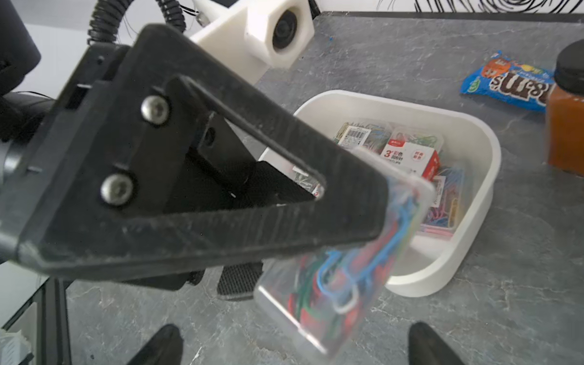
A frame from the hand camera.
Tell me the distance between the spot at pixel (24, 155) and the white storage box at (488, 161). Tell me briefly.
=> Around 0.30 m.
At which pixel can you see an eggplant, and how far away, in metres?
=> The camera can't see the eggplant from here.
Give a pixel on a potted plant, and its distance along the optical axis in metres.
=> I can't see the potted plant here.
